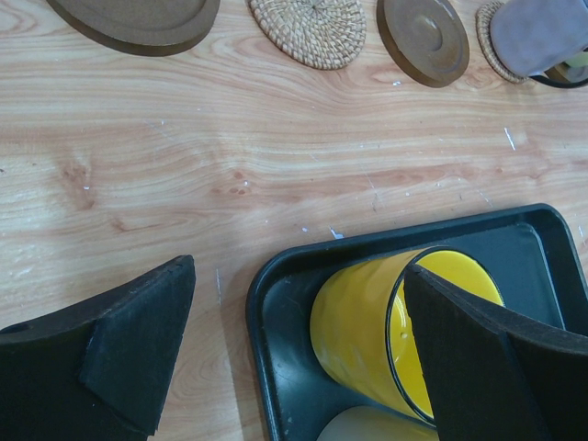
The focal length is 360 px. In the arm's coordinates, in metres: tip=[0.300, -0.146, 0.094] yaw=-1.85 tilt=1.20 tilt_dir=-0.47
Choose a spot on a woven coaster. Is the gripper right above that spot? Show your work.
Woven coaster: pixel (322, 32)
Where the gripper would land: (249, 283)
Error right in the image ≈ 0.048 m
Error up in the image ≈ 0.203 m
Image right, in the arm's axes = (cos(yaw), sin(yaw)) = (cos(-1.85), sin(-1.85)) = (-0.276, -0.961)
Image up, in the arm's axes = (-sin(yaw), cos(yaw)) = (0.961, -0.276)
Move = error right * image right + error up * image up = 0.048 * (-0.276, -0.961) + 0.203 * (0.961, -0.276) = (0.182, -0.102) m
Goal = tip + move = (0.300, -0.146) + (0.182, -0.102) = (0.482, -0.248) m
Length of the move = sqrt(0.182^2 + (-0.102)^2) = 0.209 m
Lined up (within 0.02 m)? 0.209 >= 0.02, so no
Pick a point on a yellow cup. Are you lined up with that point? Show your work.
Yellow cup: pixel (362, 339)
Where the gripper would land: (249, 283)
Error right in the image ≈ 0.046 m
Error up in the image ≈ -0.029 m
Image right, in the arm's axes = (cos(yaw), sin(yaw)) = (cos(-1.85), sin(-1.85)) = (-0.276, -0.961)
Image up, in the arm's axes = (-sin(yaw), cos(yaw)) = (0.961, -0.276)
Move = error right * image right + error up * image up = 0.046 * (-0.276, -0.961) + (-0.029) * (0.961, -0.276) = (-0.041, -0.036) m
Goal = tip + move = (0.300, -0.146) + (-0.041, -0.036) = (0.259, -0.182) m
Length of the move = sqrt((-0.041)^2 + (-0.036)^2) = 0.055 m
Lined up (within 0.02 m)? 0.055 >= 0.02, so no
